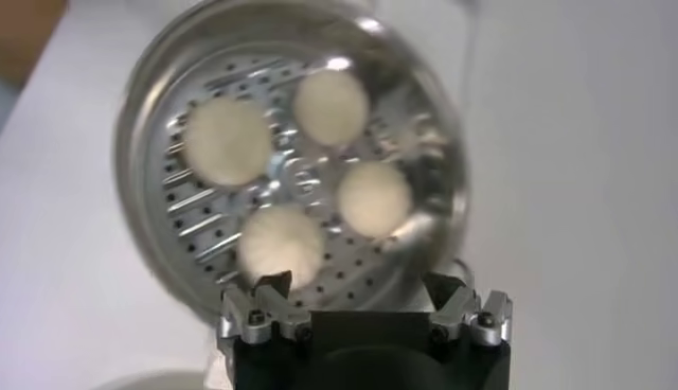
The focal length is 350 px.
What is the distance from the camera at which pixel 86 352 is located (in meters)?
0.365

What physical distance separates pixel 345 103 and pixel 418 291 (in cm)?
19.2

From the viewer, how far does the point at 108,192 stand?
401mm

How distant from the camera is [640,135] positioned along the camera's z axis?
49.4 cm

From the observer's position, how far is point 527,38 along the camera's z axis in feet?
1.883

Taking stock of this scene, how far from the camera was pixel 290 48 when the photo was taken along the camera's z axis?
35.9 cm

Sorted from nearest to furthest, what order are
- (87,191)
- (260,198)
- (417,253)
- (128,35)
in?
(260,198)
(417,253)
(87,191)
(128,35)

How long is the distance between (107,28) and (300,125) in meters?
0.302

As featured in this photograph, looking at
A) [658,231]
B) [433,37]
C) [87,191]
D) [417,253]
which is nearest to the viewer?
[417,253]

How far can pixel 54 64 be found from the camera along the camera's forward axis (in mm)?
403

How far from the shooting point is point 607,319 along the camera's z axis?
47.2 centimetres

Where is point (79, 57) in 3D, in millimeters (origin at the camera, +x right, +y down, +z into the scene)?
(-314, -168, 415)

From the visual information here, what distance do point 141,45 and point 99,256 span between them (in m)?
0.268

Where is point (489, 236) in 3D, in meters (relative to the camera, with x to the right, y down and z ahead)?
(0.216, 0.055, 0.515)

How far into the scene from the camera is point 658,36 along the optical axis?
49.1 centimetres

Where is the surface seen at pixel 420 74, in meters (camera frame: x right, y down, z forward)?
(0.075, -0.121, 0.341)

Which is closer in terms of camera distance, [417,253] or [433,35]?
[417,253]

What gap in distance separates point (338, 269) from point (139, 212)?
7.07 inches

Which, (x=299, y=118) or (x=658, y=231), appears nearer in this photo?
(x=299, y=118)

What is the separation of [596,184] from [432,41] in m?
0.374

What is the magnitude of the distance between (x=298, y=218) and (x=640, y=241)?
506 millimetres

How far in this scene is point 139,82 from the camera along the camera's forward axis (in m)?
0.235
